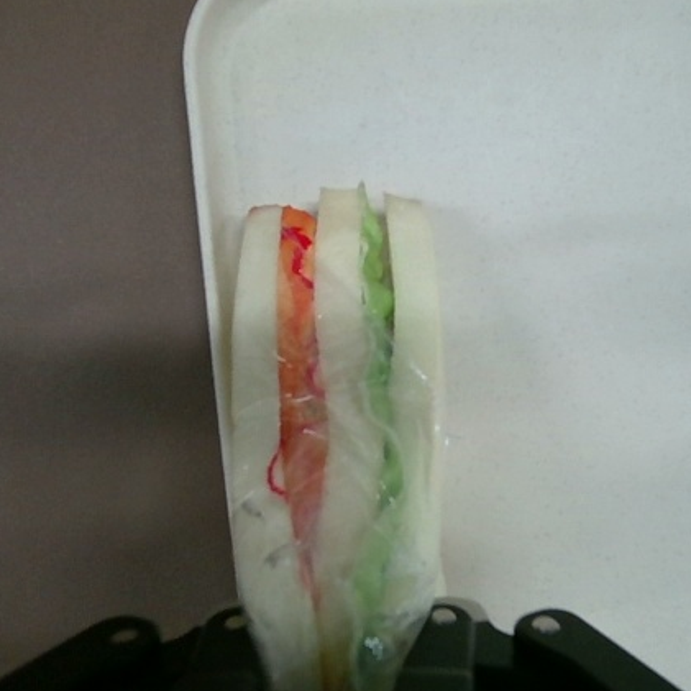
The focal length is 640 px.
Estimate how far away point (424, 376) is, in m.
0.14
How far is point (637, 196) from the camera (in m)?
0.20
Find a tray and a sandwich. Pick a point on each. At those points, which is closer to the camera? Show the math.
Tray: at (681, 161), depth ≈ 20.6 cm
Sandwich: at (342, 442), depth ≈ 12.9 cm
Comparison: 12.9 < 20.6
Closer: sandwich
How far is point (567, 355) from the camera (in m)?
0.20
